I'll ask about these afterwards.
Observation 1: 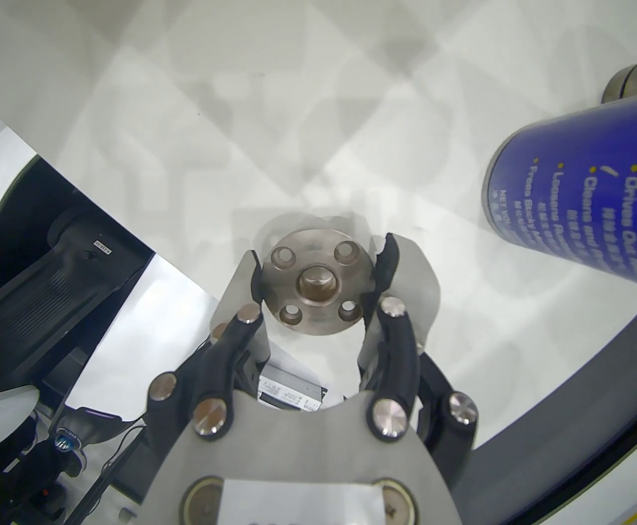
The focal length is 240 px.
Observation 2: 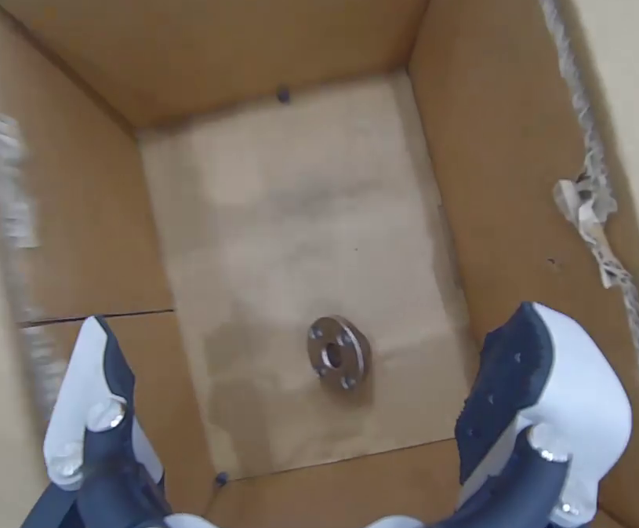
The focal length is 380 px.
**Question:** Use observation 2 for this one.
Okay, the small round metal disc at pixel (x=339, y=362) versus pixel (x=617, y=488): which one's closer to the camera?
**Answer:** pixel (x=617, y=488)

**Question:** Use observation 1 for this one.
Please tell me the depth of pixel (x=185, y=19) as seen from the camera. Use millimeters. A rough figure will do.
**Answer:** 109 millimeters

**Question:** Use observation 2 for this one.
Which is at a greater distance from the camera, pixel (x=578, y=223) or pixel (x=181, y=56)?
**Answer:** pixel (x=181, y=56)

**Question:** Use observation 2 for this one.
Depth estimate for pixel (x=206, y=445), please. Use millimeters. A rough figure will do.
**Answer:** 269 millimeters

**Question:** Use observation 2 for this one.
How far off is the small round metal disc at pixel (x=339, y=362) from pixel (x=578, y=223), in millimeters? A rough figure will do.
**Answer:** 164 millimeters

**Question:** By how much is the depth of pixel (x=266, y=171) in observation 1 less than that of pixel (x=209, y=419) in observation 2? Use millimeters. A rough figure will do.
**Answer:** 152 millimeters

